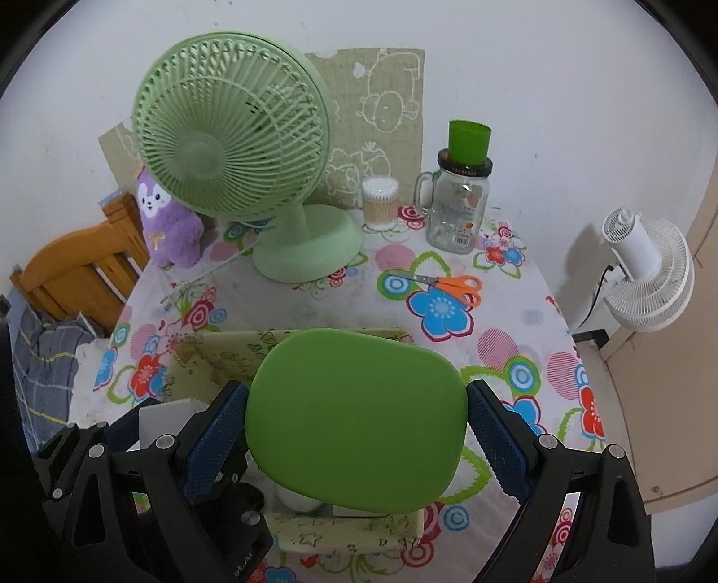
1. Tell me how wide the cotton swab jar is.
Looks like 5.5 centimetres.
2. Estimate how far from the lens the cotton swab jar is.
Around 37.4 centimetres.
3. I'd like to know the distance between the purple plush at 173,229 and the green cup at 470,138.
I get 44.6 centimetres.
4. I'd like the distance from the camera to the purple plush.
That's 36.5 centimetres.
